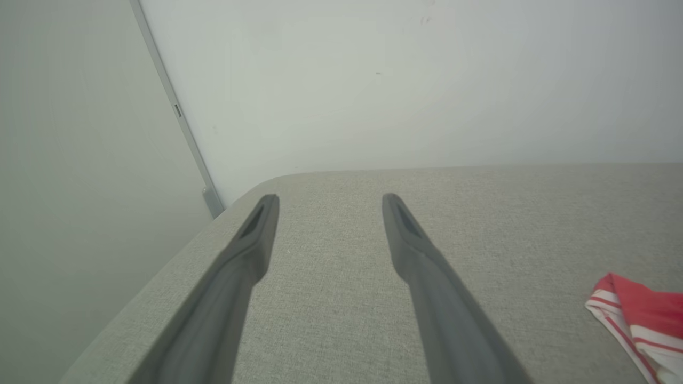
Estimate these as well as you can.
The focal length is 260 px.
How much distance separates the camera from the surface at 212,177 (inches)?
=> That's 36.3 inches.
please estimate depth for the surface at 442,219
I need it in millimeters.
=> 331 millimeters from the camera.
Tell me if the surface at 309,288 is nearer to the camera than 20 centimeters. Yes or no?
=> no
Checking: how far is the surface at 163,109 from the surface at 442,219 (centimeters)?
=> 80.0 centimeters or so.
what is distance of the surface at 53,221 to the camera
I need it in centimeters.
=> 50.0 centimeters or so.
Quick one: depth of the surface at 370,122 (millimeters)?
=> Depth: 667 millimeters.
